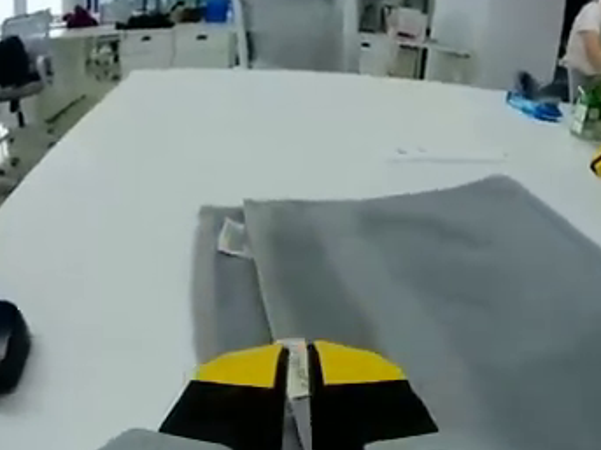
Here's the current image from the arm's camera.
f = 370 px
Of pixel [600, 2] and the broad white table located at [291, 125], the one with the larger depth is pixel [600, 2].
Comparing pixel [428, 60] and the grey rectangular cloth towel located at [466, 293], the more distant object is pixel [428, 60].
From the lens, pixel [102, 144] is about 45.3 cm away.
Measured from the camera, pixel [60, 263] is 25.1 cm away.
